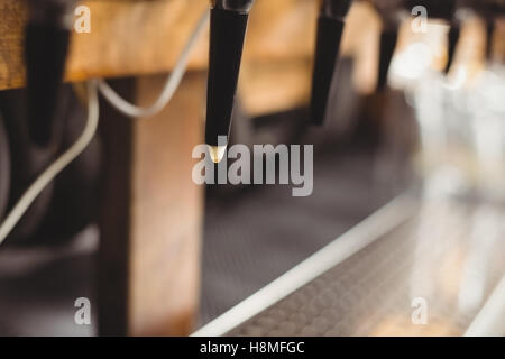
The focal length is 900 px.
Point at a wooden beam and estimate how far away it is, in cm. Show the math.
Location: (152, 213)
Endpoints: (143, 334), (161, 76)
Span in the image = √((161 − 143)² + (334 − 76)²) = 259 px
True span ≈ 38.0 cm
Depth = focal length × true span ÷ span in the image = 900 × 38.0 ÷ 259 = 132.0 cm
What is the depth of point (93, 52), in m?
1.02
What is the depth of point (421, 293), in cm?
118.9
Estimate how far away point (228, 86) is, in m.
0.80
